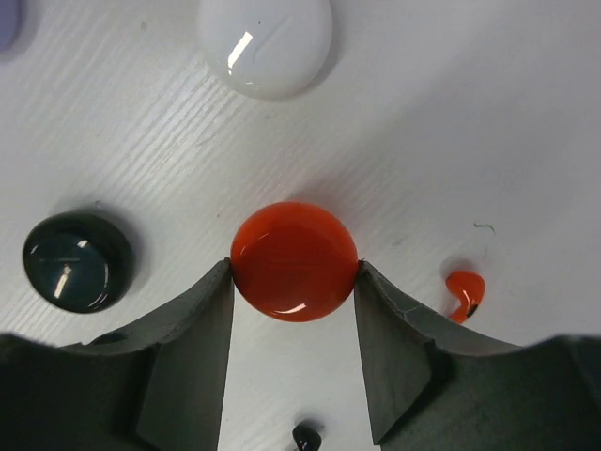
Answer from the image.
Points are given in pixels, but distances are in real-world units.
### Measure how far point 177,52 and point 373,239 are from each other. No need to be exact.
115mm

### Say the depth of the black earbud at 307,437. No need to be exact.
196mm

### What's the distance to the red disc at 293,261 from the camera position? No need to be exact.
131mm

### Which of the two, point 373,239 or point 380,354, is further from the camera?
Point 373,239

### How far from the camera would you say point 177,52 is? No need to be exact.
148mm

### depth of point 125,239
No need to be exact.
170mm

